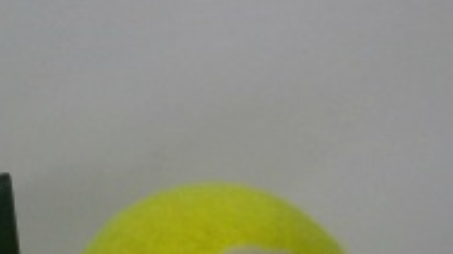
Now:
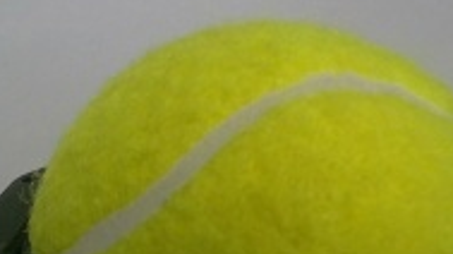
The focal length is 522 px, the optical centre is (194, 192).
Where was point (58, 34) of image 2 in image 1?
out of view
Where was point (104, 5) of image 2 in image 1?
[31, 31]
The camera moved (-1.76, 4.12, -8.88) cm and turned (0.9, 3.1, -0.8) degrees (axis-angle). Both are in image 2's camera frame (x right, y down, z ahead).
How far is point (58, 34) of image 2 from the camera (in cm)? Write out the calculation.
Match in image 1: out of view, so can't triangulate
Depth: about 24.7 cm
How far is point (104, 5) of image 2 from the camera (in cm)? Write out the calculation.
Match in image 1: (31, 31)
Lens distortion: small
With the camera's turn undone = (31, 31) rotated by (-0.9, -3.1, 0.8) degrees = (3, 35)
Shift in x = 3 - 104 = -101 px
Pixels from centre = 3 - 194 = -191 px
Depth = (focal length * move right - pixels from centre * move ahead) / shift = (522 * (-1.76) - (-191) * (-8.88)) / (-101) = (-918.72 - 1696.08) / (-101) = -2614.8 / (-101) = 25.9 cm
